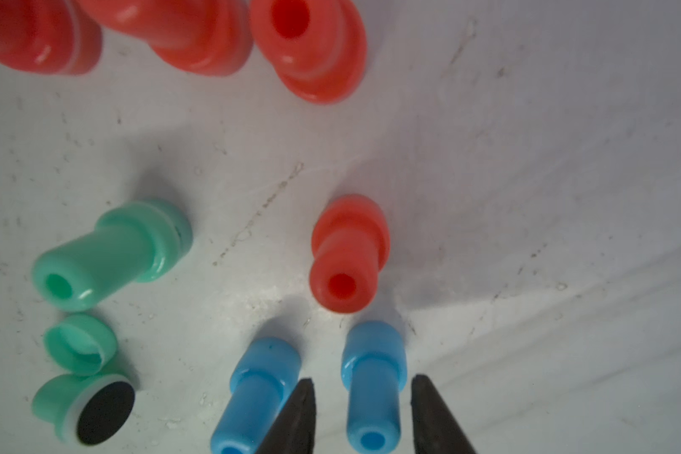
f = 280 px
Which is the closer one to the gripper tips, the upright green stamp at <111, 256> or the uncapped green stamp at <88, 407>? The upright green stamp is nearest.
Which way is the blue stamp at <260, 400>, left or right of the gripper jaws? Hmm, left.
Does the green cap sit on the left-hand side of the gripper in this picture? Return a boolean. True
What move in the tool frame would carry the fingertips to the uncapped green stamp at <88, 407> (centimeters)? Go 11.5 cm left, 2.7 cm down and 1.2 cm forward.
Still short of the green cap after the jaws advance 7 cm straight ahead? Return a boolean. False
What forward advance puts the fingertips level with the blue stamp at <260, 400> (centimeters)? Something like 0.5 cm.
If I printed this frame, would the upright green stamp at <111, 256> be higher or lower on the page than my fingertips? The upright green stamp at <111, 256> is higher in the frame.
